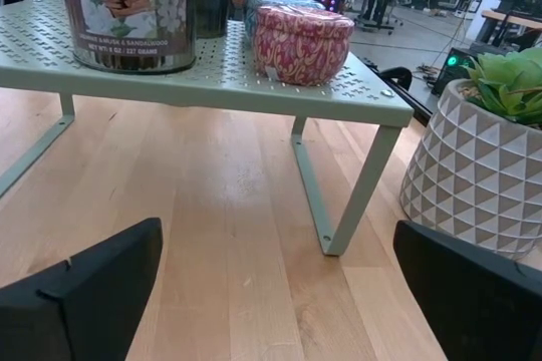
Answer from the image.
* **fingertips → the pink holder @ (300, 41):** 0.126 m
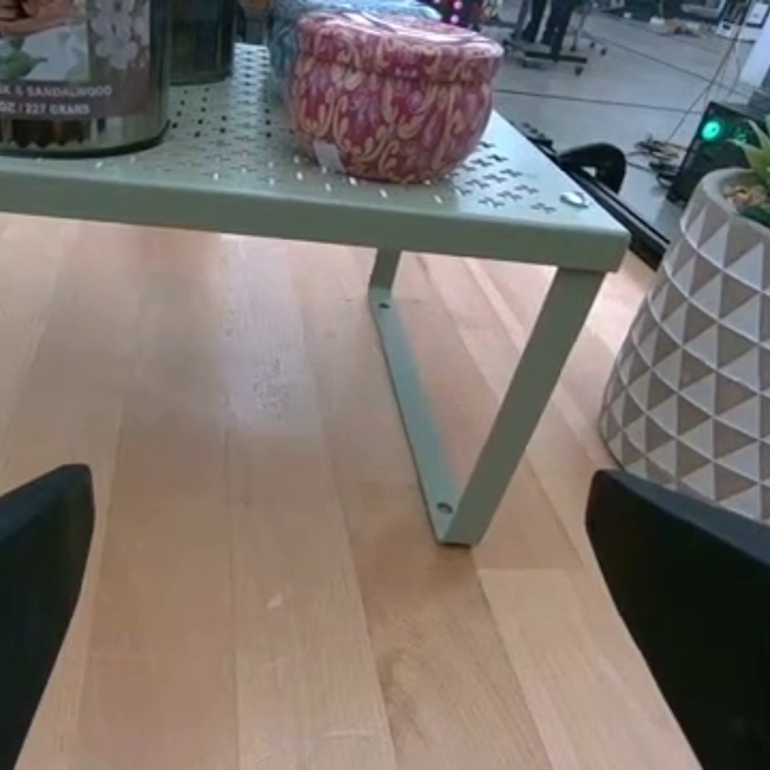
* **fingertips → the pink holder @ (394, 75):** 0.128 m
